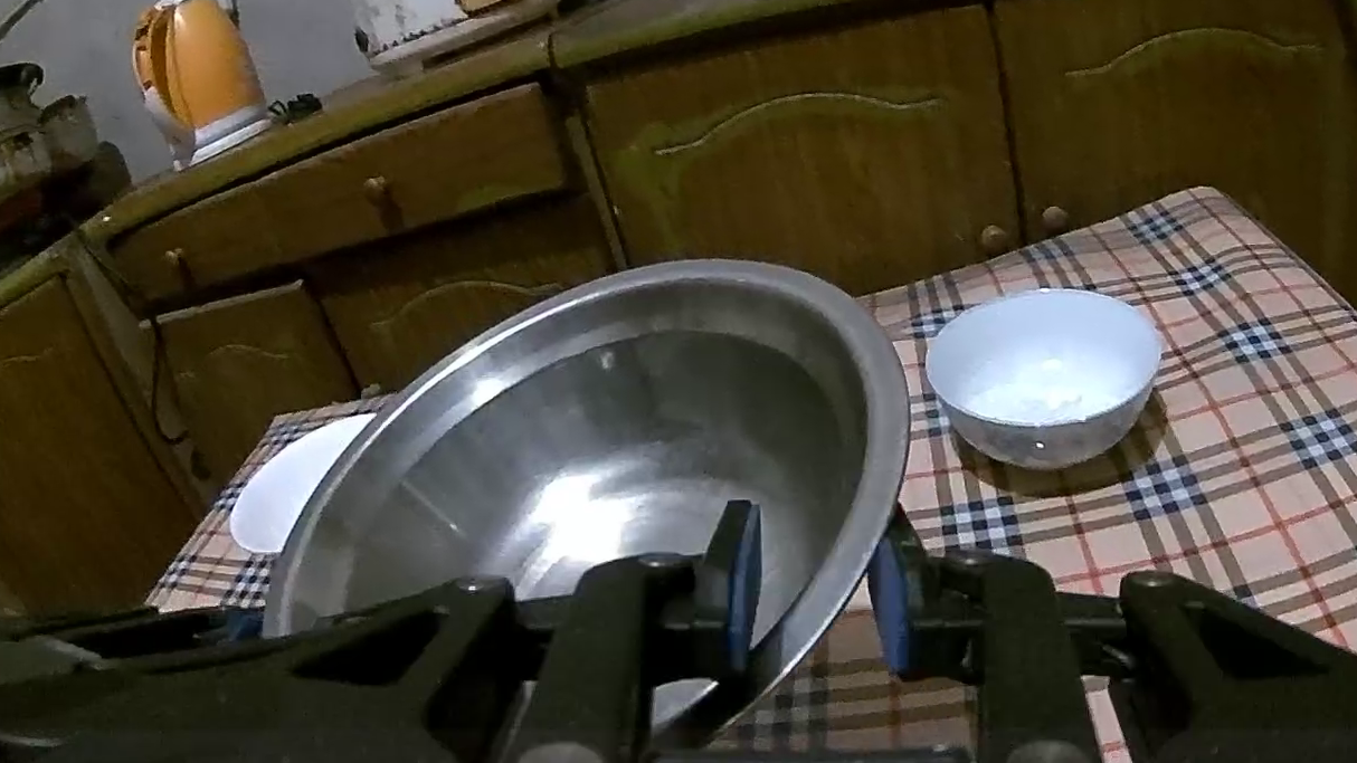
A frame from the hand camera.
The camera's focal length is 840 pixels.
If you stood in front of the camera, facing it, which way, left or right, would you turn your head to look straight at the orange kettle?

right

To move the orange kettle farther from the middle of the picture, which way would it have to go, right or left?

left

